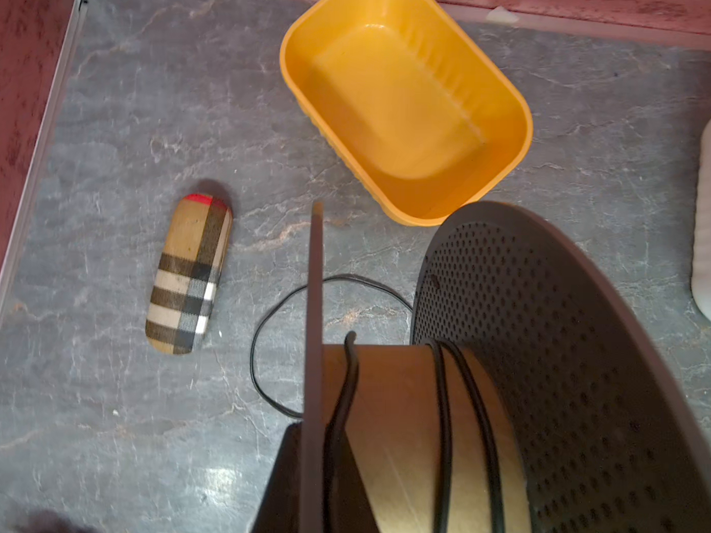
the plaid case physical width = 6.1 cm
